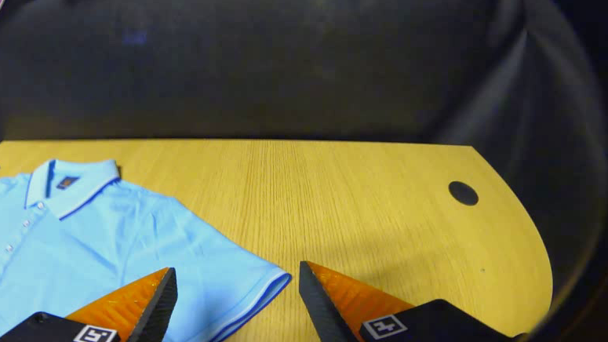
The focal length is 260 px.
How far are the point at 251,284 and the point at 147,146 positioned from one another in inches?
11.09

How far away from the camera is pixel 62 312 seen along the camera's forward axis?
9.8cm

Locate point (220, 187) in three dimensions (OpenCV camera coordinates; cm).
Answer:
(-9.4, 2.2, 27.0)

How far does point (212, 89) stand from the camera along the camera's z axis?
312 mm

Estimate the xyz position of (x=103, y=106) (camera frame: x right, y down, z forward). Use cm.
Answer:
(-30.3, -11.6, 28.2)

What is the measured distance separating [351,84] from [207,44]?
8.36 inches

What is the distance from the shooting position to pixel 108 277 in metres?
0.148

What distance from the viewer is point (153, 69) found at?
0.269m

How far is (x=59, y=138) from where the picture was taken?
0.963 ft

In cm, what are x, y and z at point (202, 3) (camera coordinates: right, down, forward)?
(-10.9, -23.8, 22.6)

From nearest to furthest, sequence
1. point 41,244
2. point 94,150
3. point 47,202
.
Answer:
point 41,244
point 47,202
point 94,150

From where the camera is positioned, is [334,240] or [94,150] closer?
[334,240]

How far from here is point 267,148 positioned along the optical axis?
34.6cm

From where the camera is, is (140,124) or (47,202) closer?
(47,202)

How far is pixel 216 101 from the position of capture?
327 mm

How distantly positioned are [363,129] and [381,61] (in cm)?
13.0

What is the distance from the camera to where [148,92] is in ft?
0.952

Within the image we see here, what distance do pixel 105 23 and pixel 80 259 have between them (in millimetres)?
338

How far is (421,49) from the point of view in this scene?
330 millimetres

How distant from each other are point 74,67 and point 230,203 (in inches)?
13.14

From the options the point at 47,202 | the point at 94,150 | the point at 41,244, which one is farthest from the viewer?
the point at 94,150

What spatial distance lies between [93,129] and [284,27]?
0.358m

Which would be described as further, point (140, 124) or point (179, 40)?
point (140, 124)
